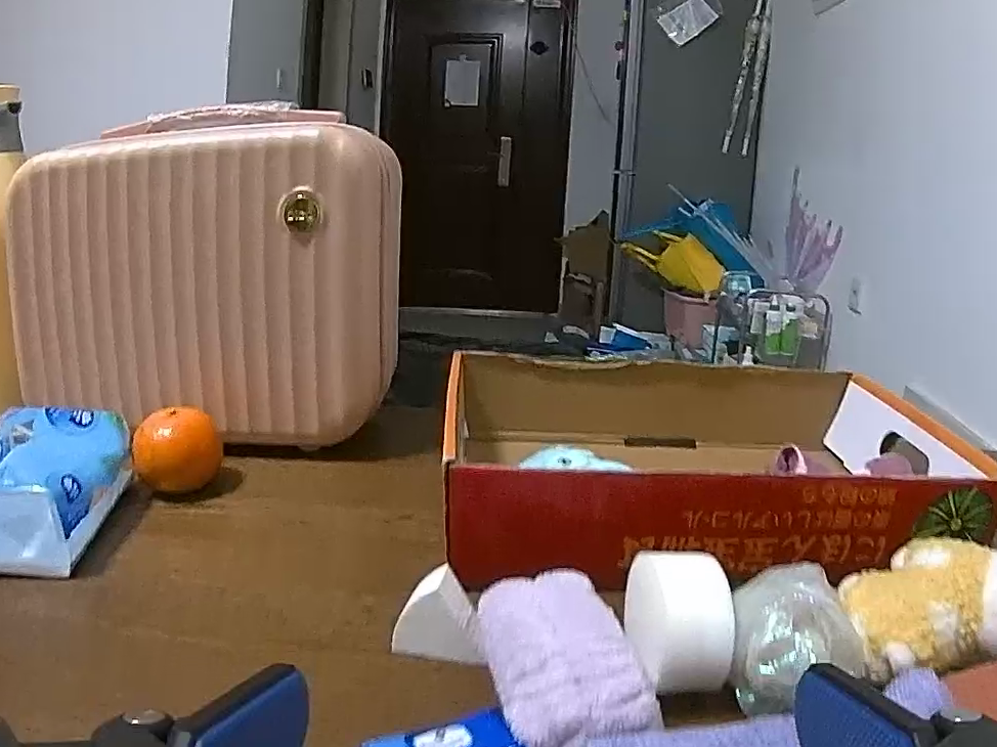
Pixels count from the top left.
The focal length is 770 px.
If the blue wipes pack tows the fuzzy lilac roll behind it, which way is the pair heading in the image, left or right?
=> left
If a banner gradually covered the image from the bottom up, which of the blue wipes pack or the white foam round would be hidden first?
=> the white foam round
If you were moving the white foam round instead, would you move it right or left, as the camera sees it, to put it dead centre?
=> left
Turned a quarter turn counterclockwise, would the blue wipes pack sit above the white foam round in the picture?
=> no
